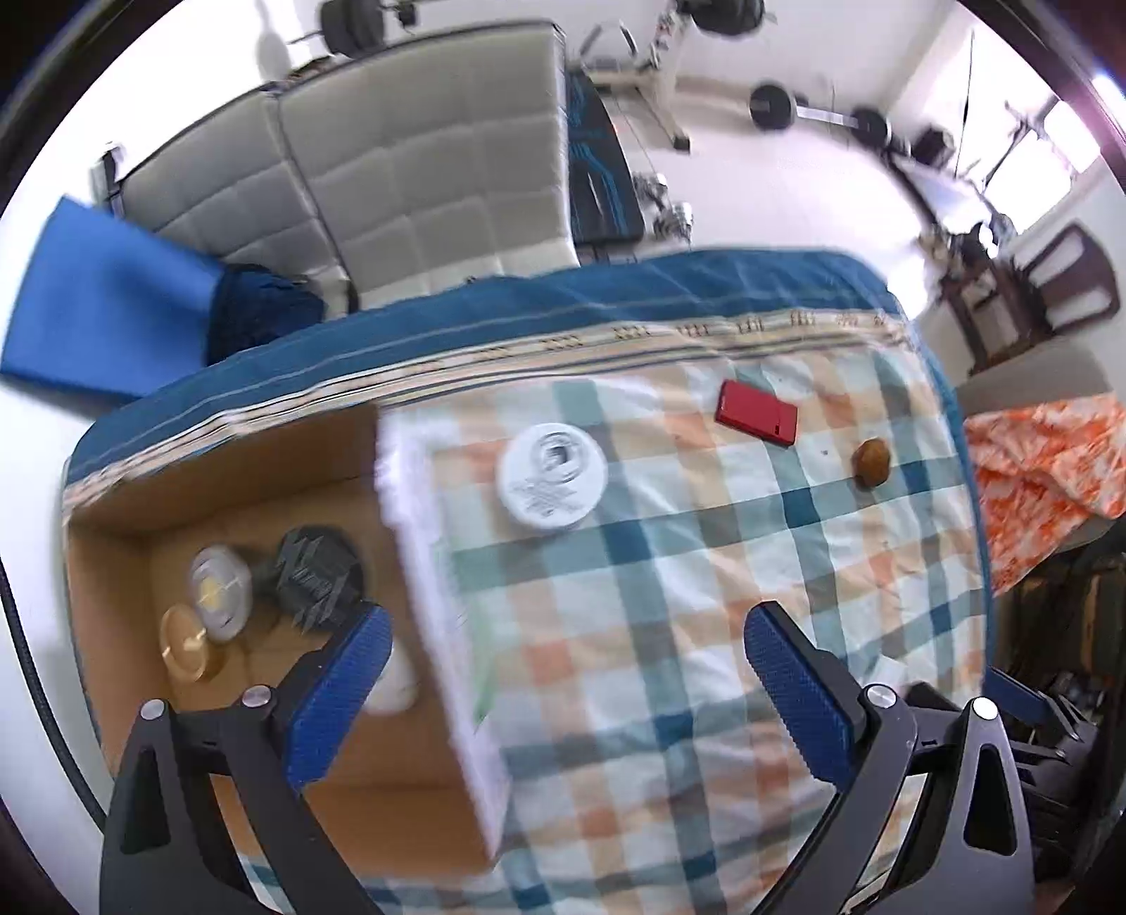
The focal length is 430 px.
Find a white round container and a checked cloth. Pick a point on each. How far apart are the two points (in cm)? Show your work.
White round container: pixel (552, 475), depth ≈ 27.0 cm
Checked cloth: pixel (668, 598), depth ≈ 28.8 cm
Difference in the image plane ≈ 11.8 cm
Depth difference = 28.8 - 27.0 = 1.8 cm
Straight-line distance = √(difference in the image plane² + depth difference²) = √(11.8² + 1.8²) = 11.9 cm
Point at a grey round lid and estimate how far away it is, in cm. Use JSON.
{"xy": [222, 588], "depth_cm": 21.9}
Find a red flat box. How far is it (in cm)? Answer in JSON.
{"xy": [756, 413], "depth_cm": 31.0}
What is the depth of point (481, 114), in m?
0.425
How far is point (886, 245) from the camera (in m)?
1.299
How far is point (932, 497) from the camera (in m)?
0.301
